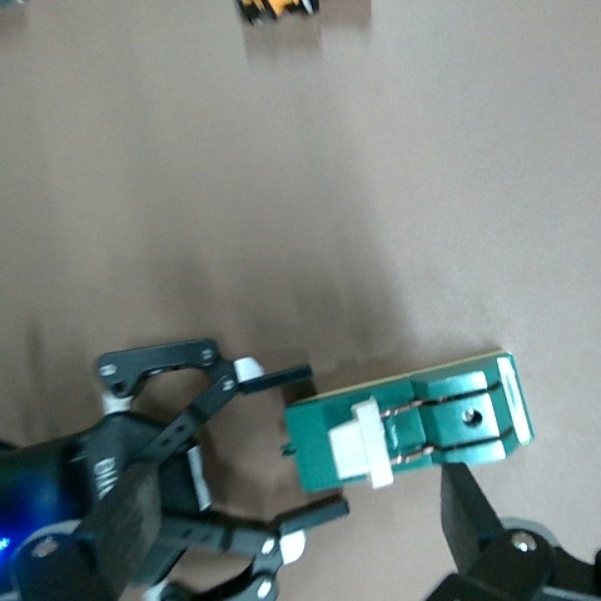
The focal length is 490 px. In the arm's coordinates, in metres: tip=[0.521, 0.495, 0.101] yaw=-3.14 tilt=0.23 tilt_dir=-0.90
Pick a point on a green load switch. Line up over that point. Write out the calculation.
Green load switch: pixel (458, 412)
Spot straight below the gripper: (329, 431)
Gap right in the image ≈ 0.061 m
Gap up in the image ≈ 0.013 m
Image right, in the arm's axes = (cos(yaw), sin(yaw)) = (cos(-3.14), sin(-3.14)) = (-1.000, -0.002)
Image up, in the arm's axes = (-sin(yaw), cos(yaw)) = (0.002, -1.000)
Move = gap right × image right + gap up × image up = 0.061 × (-1.000, -0.002) + 0.013 × (0.002, -1.000) = (-0.061, -0.013) m
Goal = tip + move = (0.521, 0.495) + (-0.061, -0.013) = (0.460, 0.482) m
Distance to move = √((-0.061)² + (-0.013)²) = 0.062 m
Lined up to begin with (within 0.02 m)? 0.062 ≥ 0.02, so no
